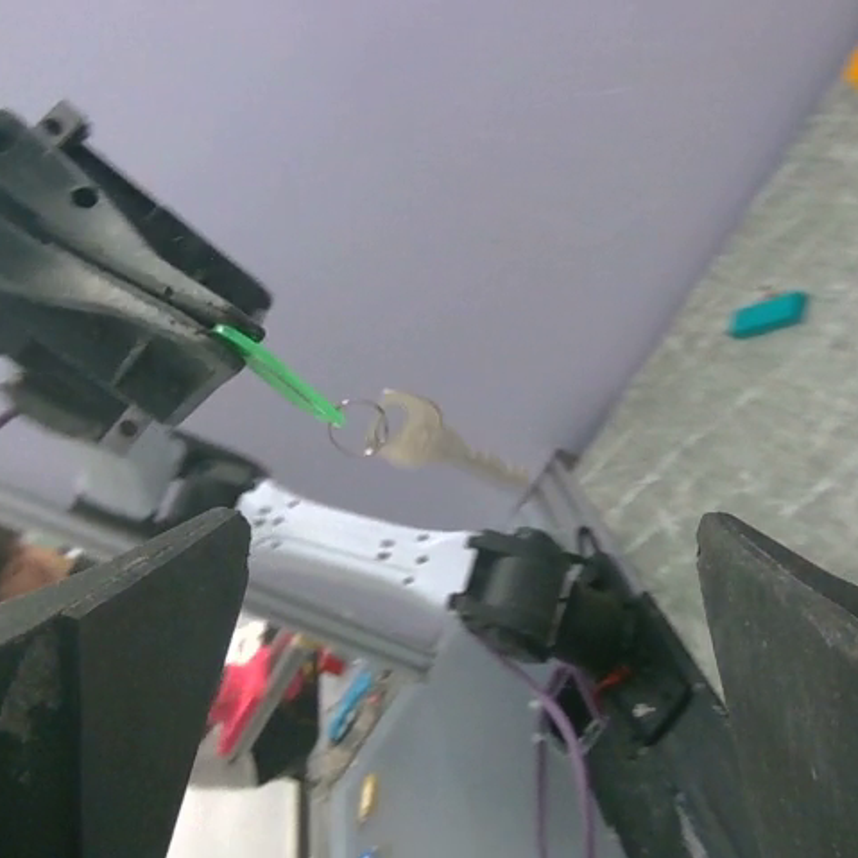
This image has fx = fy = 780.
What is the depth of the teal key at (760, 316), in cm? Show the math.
Real size ≈ 7.5 cm
Endpoints: (727, 326), (807, 303)
Size in pixels = √((807 − 727)² + (326 − 303)²) = 83 px
Depth = focal length × real size ÷ size in pixels = 780 × 7.5 ÷ 83 = 70.5 cm
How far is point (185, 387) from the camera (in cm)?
25.3
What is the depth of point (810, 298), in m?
0.64
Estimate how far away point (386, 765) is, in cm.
90.4
